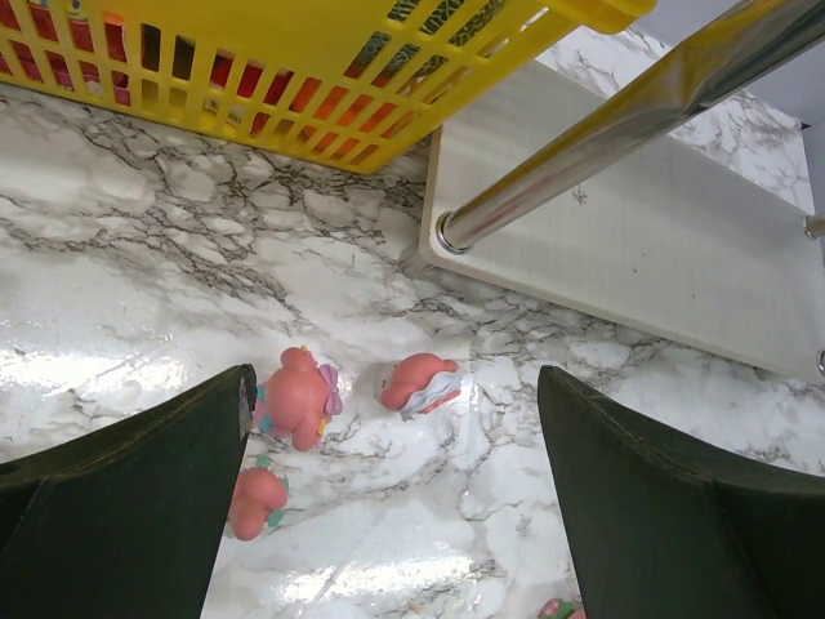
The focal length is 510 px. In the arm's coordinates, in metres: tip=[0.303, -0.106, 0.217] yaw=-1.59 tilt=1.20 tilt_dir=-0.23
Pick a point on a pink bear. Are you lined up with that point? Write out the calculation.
Pink bear: at (299, 399)
Spot straight below the gripper: (276, 415)
Offset right in the picture ≈ 0.010 m
Offset up in the picture ≈ 0.009 m
Picture right, in the arm's axes = (cos(yaw), sin(yaw)) = (cos(-1.59), sin(-1.59)) = (-0.019, -1.000)
Picture up, in the arm's axes = (-sin(yaw), cos(yaw)) = (1.000, -0.019)
Move = offset right × picture right + offset up × picture up = 0.010 × (-0.019, -1.000) + 0.009 × (1.000, -0.019) = (0.009, -0.010) m
New position = tip + move = (0.303, -0.106) + (0.009, -0.010) = (0.312, -0.116) m
Length of the move = √(0.009² + (-0.010)²) = 0.013 m
Lined up (within 0.02 m)? 0.013 < 0.02, so yes
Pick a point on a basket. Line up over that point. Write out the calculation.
Basket: at (333, 83)
Spot straight below the gripper: (276, 415)
Offset right in the picture ≈ 0.001 m
Offset up in the picture ≈ 0.169 m
Picture right, in the arm's axes = (cos(yaw), sin(yaw)) = (cos(-1.59), sin(-1.59)) = (-0.019, -1.000)
Picture up, in the arm's axes = (-sin(yaw), cos(yaw)) = (1.000, -0.019)
Move = offset right × picture right + offset up × picture up = 0.001 × (-0.019, -1.000) + 0.169 × (1.000, -0.019) = (0.169, -0.004) m
New position = tip + move = (0.303, -0.106) + (0.169, -0.004) = (0.472, -0.110) m
Length of the move = √(0.169² + (-0.004)²) = 0.169 m
Lined up to begin with (within 0.02 m)? 0.169 ≥ 0.02, so no
